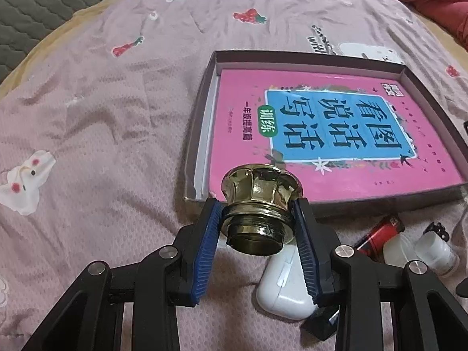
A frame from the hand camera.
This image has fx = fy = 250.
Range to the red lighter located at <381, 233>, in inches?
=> Estimated at 7.4 inches.
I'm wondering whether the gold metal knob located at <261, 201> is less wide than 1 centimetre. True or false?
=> False
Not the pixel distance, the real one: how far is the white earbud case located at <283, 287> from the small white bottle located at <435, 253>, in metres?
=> About 0.130 metres, straight-line.
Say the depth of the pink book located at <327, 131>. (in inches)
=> Approximately 10.2 inches.
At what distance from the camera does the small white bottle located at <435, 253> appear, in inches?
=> The camera is 5.9 inches from the small white bottle located at <435, 253>.
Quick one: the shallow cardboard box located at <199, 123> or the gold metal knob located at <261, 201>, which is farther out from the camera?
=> The shallow cardboard box is deeper.
